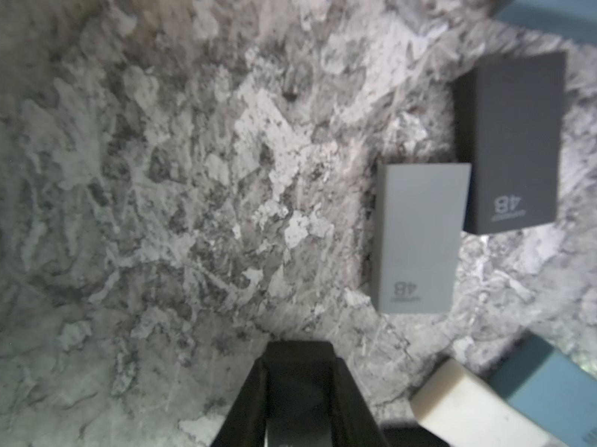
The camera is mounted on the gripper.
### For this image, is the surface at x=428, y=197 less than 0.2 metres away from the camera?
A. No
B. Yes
B

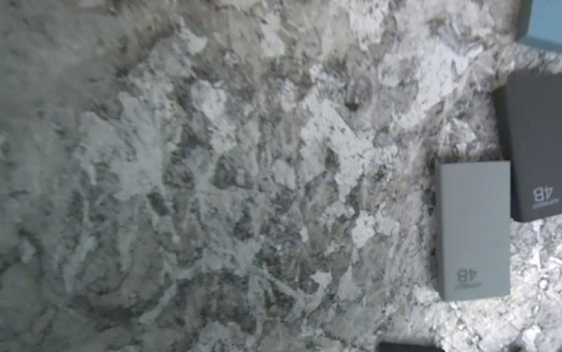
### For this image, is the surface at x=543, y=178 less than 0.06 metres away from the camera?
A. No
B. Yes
A

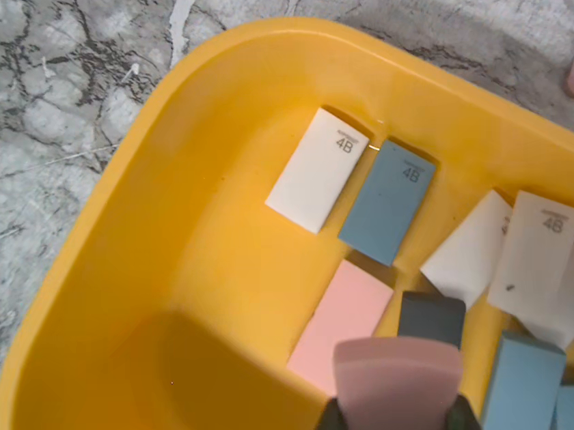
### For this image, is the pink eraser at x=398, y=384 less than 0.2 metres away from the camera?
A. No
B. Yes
B

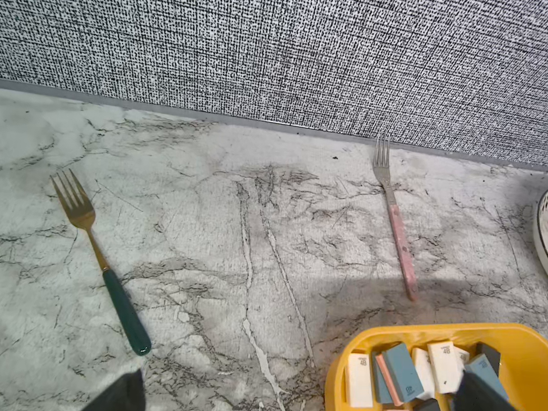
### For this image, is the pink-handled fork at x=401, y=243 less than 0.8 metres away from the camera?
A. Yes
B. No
A

